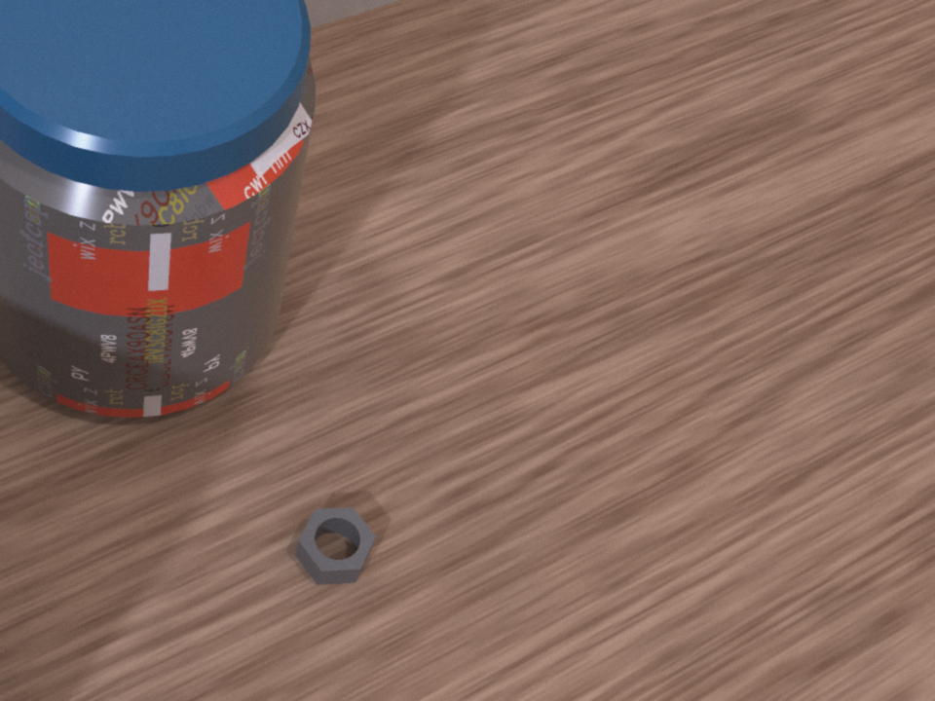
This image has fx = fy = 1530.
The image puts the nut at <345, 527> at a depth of 36.9 cm.
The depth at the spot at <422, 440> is 39.1 cm.
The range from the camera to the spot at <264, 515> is 37.1 cm.
